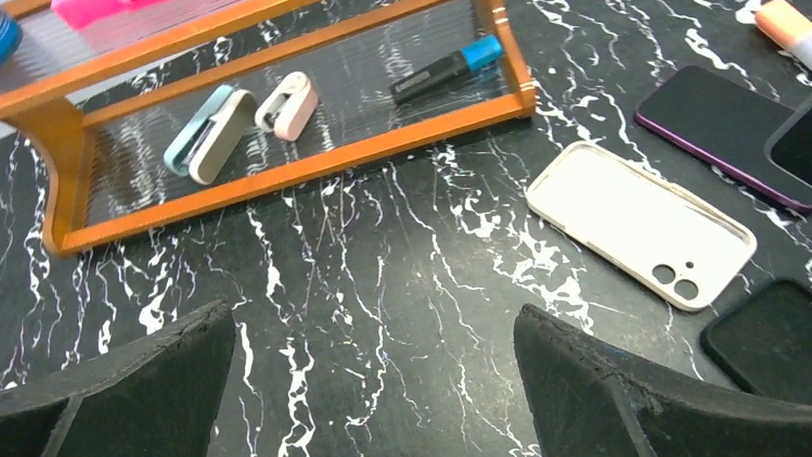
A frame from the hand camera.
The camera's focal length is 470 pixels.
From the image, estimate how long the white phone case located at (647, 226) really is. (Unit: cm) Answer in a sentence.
In real life, the white phone case located at (647, 226) is about 15.3 cm long.

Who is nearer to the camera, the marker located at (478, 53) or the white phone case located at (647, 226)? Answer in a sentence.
Comparing the marker located at (478, 53) and the white phone case located at (647, 226), the smaller distance from the camera belongs to the white phone case.

